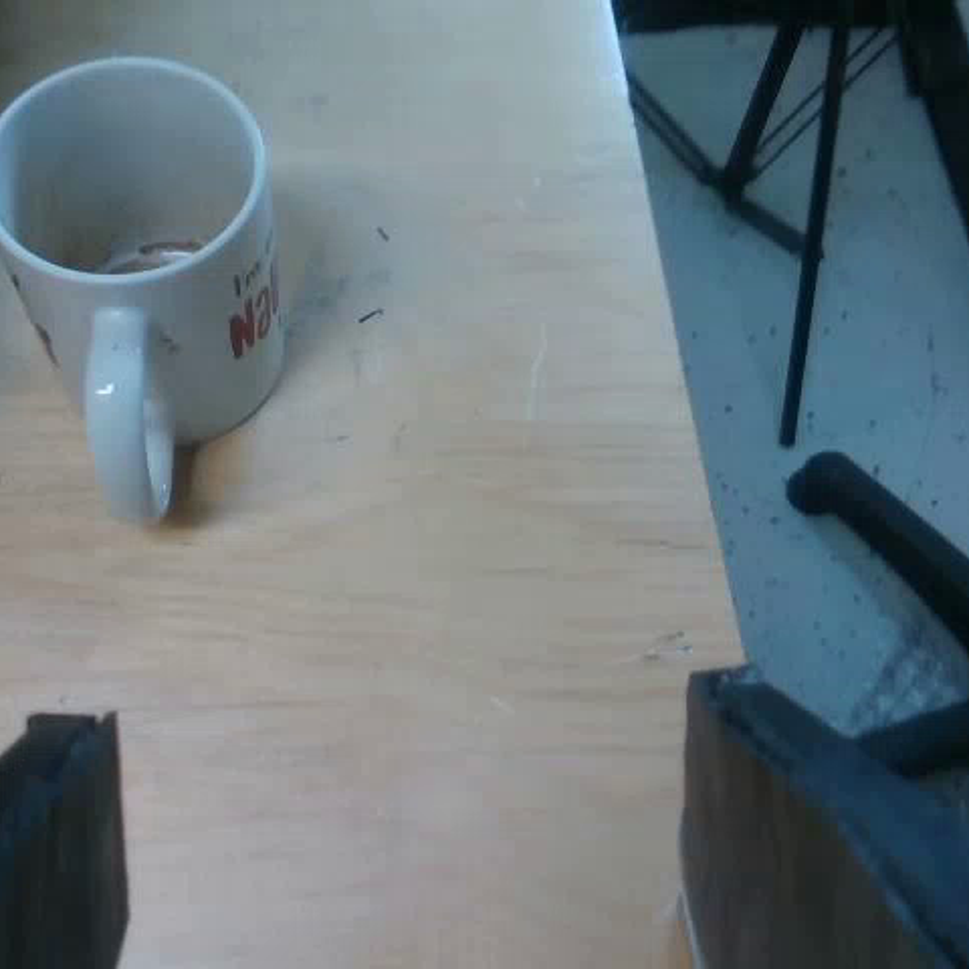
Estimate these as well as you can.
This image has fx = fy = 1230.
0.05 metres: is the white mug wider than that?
Yes
